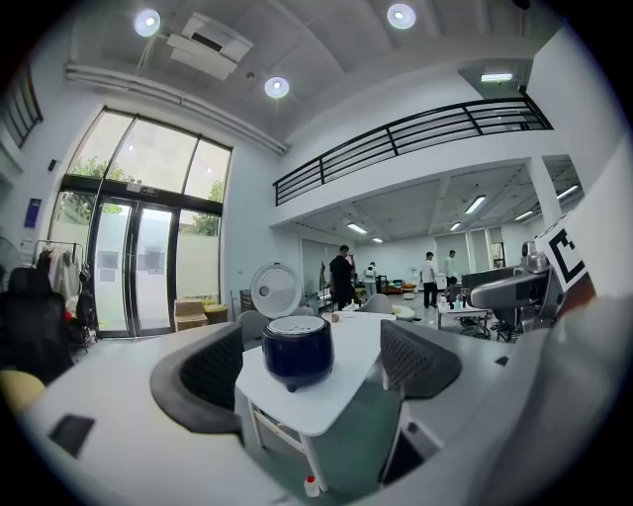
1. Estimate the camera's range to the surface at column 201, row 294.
122.5 inches.
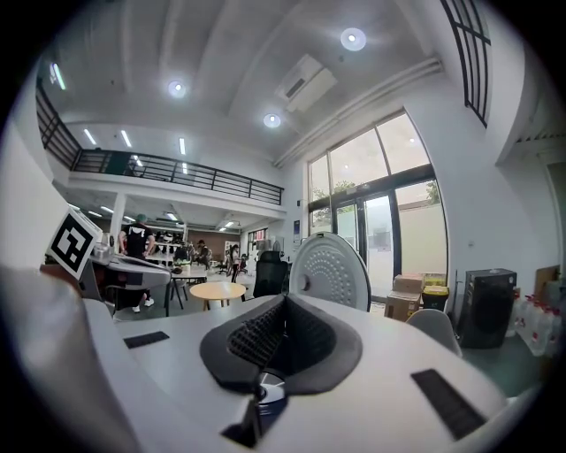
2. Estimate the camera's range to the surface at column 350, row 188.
152.6 inches.
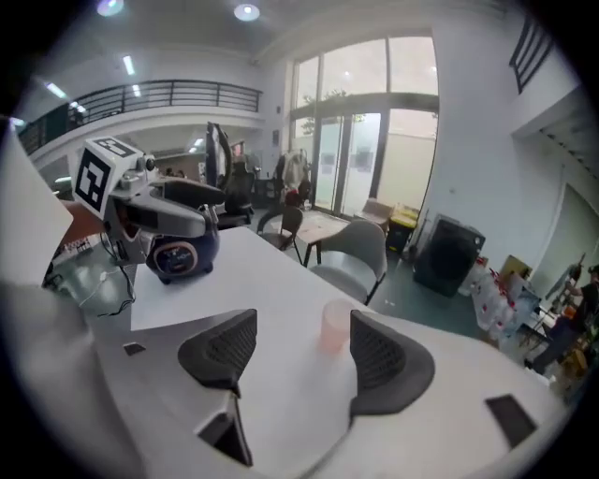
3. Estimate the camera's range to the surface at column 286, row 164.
153.0 inches.
